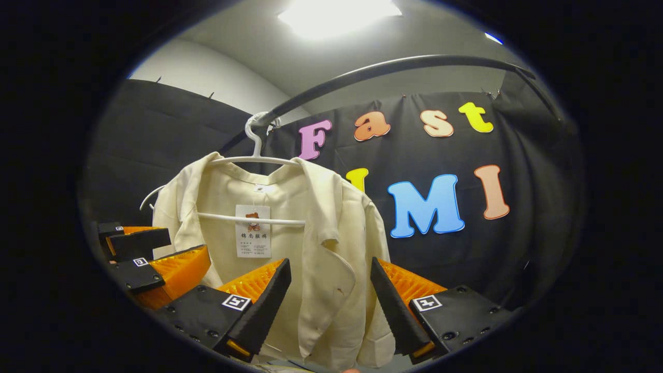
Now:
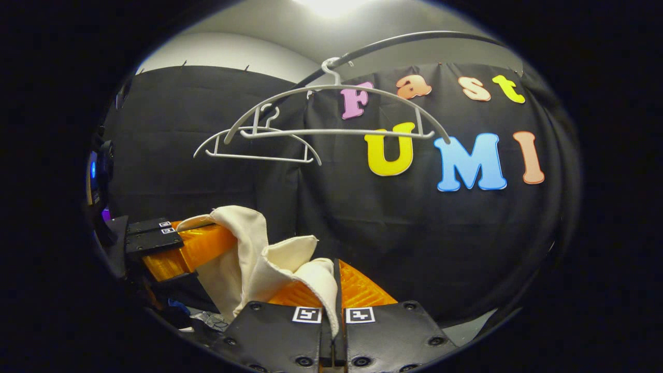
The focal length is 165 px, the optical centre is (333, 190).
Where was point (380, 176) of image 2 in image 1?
hidden
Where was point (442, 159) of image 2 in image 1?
[395, 206]
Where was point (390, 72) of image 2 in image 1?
[350, 109]
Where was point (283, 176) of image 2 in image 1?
hidden
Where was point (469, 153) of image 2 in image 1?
[424, 198]
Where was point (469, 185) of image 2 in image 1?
[424, 230]
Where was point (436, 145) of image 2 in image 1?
[390, 191]
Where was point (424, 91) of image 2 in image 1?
[382, 131]
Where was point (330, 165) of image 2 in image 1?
hidden
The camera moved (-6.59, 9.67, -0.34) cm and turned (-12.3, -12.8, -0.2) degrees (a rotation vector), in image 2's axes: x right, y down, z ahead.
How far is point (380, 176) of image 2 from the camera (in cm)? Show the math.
Same point in image 1: hidden, so can't triangulate
Depth by eye ≈ 80.4 cm
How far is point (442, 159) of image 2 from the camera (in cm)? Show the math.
Same point in image 1: (395, 206)
Lens distortion: too large to triangulate
Depth by eye ≈ 63.2 cm
